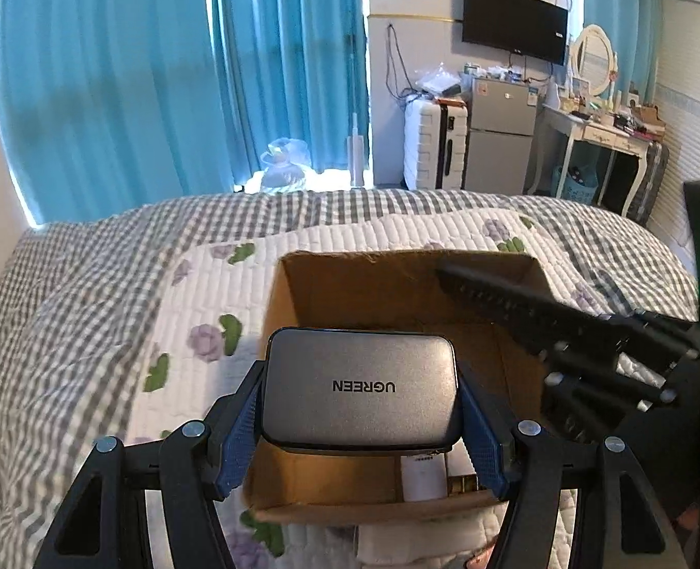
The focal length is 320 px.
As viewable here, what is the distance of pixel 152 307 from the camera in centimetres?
32.4

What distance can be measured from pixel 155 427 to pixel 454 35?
2.12 meters

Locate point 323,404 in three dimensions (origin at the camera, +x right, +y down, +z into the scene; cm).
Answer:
(-0.9, 3.8, 9.5)

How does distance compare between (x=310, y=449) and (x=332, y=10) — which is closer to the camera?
(x=310, y=449)

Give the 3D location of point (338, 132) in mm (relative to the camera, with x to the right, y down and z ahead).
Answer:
(-82, -998, 1931)

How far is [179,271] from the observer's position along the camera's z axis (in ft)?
1.22

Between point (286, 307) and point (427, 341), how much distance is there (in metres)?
0.16

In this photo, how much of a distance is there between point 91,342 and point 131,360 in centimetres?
6.2

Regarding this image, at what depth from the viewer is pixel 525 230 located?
1.352 feet

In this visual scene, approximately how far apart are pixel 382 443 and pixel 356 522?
86 mm

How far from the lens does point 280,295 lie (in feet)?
0.76

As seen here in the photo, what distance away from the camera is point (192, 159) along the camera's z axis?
4.609 feet

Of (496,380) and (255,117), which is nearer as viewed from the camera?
(496,380)

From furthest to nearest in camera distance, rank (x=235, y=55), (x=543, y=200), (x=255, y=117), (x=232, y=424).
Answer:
(x=255, y=117) > (x=235, y=55) > (x=543, y=200) > (x=232, y=424)

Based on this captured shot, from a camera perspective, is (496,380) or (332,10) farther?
(332,10)

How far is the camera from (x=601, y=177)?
1.71 metres

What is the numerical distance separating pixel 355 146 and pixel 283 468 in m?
2.04

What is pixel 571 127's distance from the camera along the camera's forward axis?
4.246ft

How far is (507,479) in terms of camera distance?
0.06 metres

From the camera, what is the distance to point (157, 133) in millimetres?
1070

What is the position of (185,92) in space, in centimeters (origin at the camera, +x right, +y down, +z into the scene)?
(-83.0, -95.7, 122.5)

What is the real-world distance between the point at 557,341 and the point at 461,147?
1.64 m

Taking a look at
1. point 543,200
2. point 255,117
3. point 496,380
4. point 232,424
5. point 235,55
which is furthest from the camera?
point 255,117
